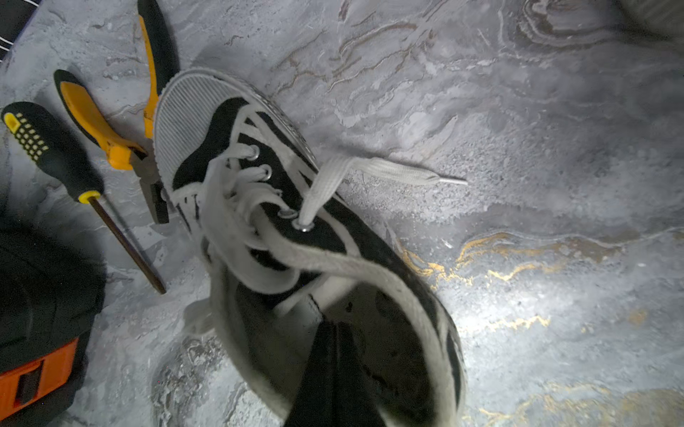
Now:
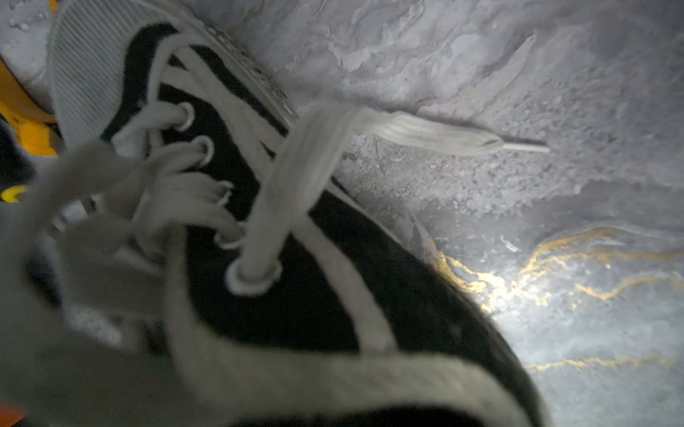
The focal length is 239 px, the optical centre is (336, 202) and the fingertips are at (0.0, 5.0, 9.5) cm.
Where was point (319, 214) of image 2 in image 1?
[328, 208]
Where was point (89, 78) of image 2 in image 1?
[186, 124]
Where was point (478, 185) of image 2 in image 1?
[427, 204]
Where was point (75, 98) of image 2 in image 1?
[173, 135]
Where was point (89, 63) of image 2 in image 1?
[188, 116]
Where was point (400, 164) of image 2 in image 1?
[378, 188]
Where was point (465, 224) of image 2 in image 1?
[419, 229]
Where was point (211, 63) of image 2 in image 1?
[269, 123]
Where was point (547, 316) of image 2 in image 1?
[472, 292]
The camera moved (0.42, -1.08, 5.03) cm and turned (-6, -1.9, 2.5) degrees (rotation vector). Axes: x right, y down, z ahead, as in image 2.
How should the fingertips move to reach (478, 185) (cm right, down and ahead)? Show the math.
Match in image 1: (427, 204)
Lens distortion: small
Corrected for the turn = (427, 204) rotated by (6, 1.9, -2.5) degrees = (436, 175)
Shift in x = 436 - 478 = -42 px
Pixels from centre = 436 - 336 = 100 px
Depth = (focal length × move right - pixels from centre × move ahead) / shift = (239 × 0.42 - 100 × 5.03) / (-42) = (100.38 - 503) / (-42) = -402.62 / (-42) = 9.6 cm
Right of the camera = (x - centre x) × depth / focal length = (478 - 336) × 9.6 / 239 = 5.7 cm
Down from the camera = (y - centre y) × depth / focal length = (185 - 202) × 9.6 / 239 = -0.7 cm
Offset = (right, down, depth) - fingertips = (5.7, -0.7, 9.6) - (0.0, 5.0, 9.5) = (5.7, -5.7, 0.1) cm
Would closing now pinch that exact spot? no
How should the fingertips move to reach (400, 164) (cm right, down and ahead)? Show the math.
Match in image 1: (378, 188)
Lens distortion: small, but non-square pixels can throw off triangulation
Depth ≈ 10.0 cm
Right of the camera = (x - centre x) × depth / focal length = (400 - 336) × 10.0 / 239 = 2.7 cm
Down from the camera = (y - centre y) × depth / focal length = (164 - 202) × 10.0 / 239 = -1.6 cm
Offset = (right, down, depth) - fingertips = (2.7, -1.6, 10.0) - (0.0, 5.0, 9.5) = (2.7, -6.6, 0.5) cm
Would closing now pinch that exact spot? no
